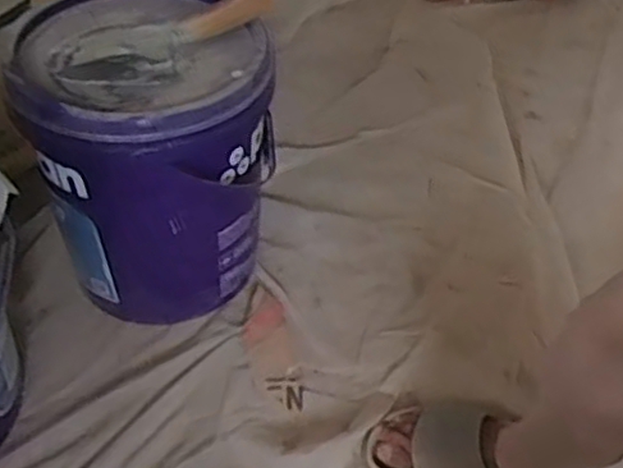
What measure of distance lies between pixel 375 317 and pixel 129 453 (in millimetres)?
369

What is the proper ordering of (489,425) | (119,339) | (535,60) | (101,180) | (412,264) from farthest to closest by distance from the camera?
(535,60) → (412,264) → (119,339) → (489,425) → (101,180)

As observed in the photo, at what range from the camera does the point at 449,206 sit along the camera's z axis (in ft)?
4.056

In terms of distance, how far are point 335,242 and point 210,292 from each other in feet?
0.756

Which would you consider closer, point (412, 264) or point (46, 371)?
point (46, 371)

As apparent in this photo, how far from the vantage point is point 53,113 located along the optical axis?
2.604 ft

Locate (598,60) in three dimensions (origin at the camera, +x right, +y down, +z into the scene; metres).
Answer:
(0.587, -0.355, 1.527)

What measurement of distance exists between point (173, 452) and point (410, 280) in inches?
16.20

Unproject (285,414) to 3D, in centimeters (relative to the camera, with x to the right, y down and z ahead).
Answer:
(-3.2, 22.9, 98.2)

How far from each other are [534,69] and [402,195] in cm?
46.6

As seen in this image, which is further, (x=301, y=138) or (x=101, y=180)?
(x=301, y=138)

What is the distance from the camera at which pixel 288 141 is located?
1302mm

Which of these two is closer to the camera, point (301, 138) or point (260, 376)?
point (260, 376)

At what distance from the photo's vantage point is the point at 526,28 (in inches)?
62.61

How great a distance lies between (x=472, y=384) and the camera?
1.018 m

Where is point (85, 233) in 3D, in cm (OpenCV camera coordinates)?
(-27.1, -0.1, 93.5)

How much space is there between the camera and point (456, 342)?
1.024 meters

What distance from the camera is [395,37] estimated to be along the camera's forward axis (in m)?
1.542

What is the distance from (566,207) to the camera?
1.246 m

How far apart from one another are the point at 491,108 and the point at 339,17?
0.383 metres

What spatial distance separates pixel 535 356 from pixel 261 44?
557 millimetres

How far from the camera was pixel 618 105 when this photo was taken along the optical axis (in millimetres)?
1439

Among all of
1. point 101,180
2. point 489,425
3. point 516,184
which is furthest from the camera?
point 516,184
